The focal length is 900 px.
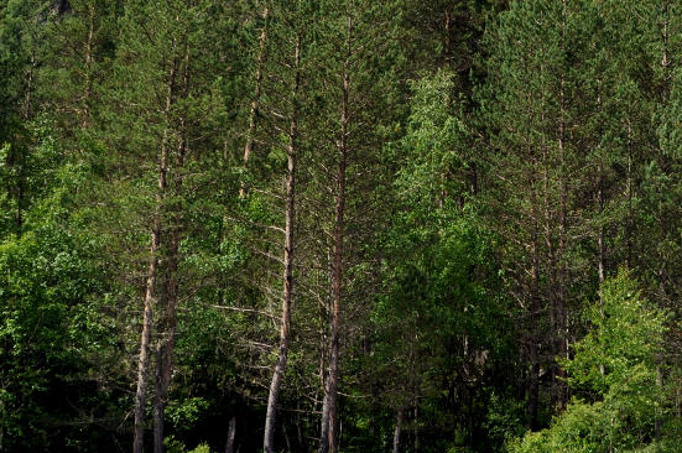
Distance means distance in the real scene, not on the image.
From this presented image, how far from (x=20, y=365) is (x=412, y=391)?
10.7 meters

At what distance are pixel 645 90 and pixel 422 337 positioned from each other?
12255mm

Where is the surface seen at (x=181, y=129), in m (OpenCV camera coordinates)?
(-4.29, -2.70, 25.65)

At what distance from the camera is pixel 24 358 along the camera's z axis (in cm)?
2627

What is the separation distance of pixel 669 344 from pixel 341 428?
11.3 m

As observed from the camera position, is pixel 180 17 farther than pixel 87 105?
No

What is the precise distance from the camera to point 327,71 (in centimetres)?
2473

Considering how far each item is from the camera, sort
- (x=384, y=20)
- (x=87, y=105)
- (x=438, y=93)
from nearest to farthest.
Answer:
(x=384, y=20)
(x=438, y=93)
(x=87, y=105)

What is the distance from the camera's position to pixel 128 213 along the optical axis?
25084 millimetres

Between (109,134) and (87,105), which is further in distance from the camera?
(87,105)

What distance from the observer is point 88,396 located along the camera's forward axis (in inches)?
1113

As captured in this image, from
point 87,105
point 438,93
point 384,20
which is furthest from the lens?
point 87,105

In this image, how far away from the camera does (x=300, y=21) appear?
24782 millimetres

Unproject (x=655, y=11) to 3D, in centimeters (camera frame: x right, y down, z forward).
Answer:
(1152, -790, 3169)

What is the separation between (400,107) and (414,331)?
659 centimetres

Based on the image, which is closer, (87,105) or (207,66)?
(207,66)

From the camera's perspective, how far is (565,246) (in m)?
27.1

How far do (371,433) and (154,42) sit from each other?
14.2 metres

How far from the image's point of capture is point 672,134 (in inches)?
1062

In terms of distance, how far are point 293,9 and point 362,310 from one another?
8.42 m

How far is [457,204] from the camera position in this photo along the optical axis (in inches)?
1192

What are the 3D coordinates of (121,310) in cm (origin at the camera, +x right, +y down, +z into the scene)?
(-585, 224, 2594)

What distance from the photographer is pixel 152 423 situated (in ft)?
93.0
